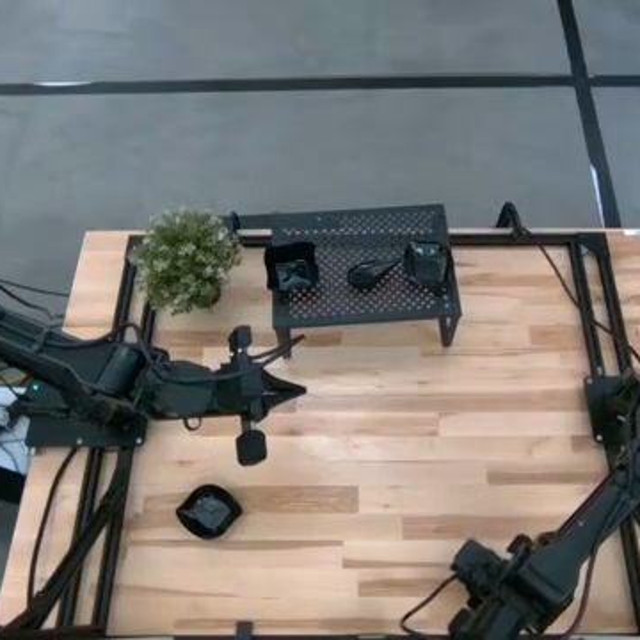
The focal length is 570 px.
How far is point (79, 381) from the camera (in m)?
0.670
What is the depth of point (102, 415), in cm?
89.7
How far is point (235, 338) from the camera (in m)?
0.765
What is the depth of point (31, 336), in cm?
67.8
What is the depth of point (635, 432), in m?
0.643
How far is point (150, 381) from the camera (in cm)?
63.1
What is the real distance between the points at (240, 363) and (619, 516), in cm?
47.3
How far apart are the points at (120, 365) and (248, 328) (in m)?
0.168
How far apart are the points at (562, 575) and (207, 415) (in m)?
0.474
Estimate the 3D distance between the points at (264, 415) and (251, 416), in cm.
1.7
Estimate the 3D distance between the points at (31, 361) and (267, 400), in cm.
36.1
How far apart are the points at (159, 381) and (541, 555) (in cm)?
48.9
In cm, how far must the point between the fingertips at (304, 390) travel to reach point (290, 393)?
2.8
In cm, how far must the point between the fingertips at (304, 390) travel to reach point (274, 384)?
5.1
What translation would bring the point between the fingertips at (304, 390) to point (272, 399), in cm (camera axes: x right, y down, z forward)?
-3.9, 0.7, -4.2
